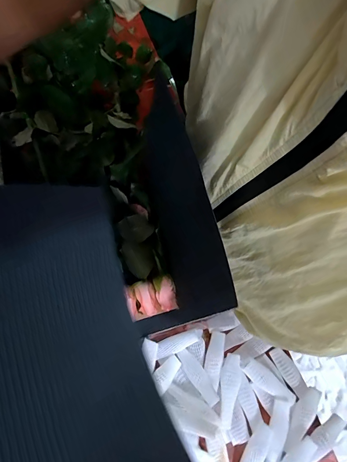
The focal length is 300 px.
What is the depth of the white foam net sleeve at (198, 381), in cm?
39.5
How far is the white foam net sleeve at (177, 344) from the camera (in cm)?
40.5
